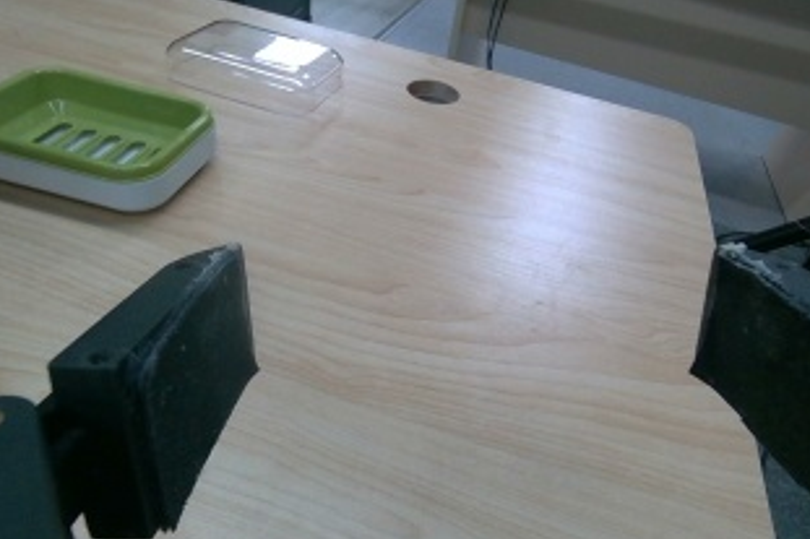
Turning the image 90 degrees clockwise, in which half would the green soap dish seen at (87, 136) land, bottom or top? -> top
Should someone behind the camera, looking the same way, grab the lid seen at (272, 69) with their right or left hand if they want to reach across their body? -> right
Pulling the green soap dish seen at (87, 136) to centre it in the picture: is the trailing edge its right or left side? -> left
